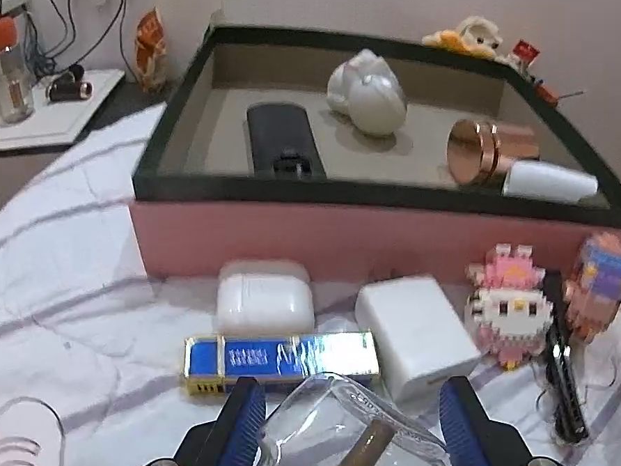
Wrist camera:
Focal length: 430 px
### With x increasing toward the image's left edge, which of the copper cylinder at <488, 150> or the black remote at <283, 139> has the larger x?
the black remote

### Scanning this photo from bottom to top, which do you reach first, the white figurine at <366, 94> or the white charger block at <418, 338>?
the white charger block

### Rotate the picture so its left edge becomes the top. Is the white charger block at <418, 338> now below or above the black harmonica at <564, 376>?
above

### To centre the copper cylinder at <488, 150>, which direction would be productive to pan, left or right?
right

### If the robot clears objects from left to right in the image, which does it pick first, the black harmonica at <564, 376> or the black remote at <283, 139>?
the black remote

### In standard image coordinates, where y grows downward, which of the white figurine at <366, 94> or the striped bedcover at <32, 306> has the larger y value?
the striped bedcover

